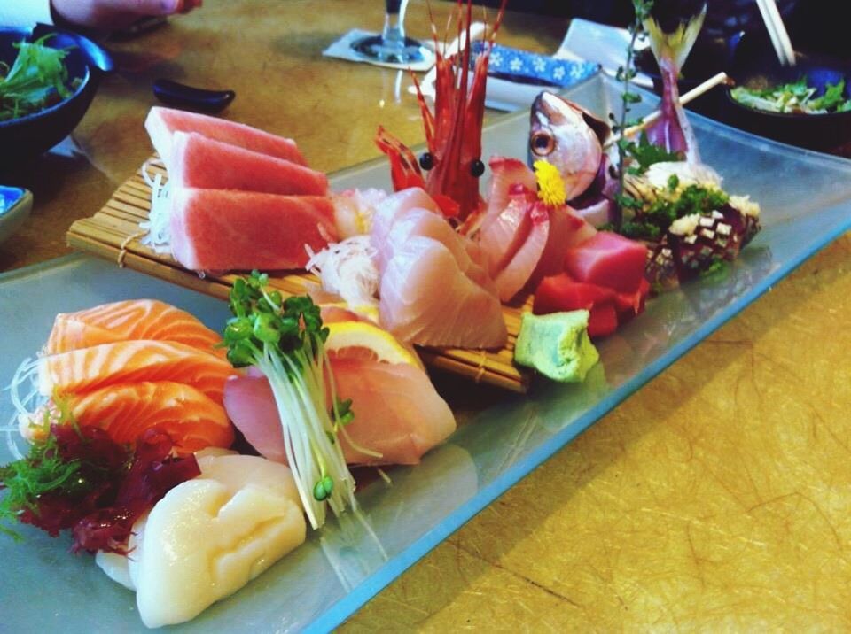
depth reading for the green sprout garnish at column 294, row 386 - 0.336 m
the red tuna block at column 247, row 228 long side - 0.061 m
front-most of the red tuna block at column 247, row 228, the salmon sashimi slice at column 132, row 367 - the salmon sashimi slice
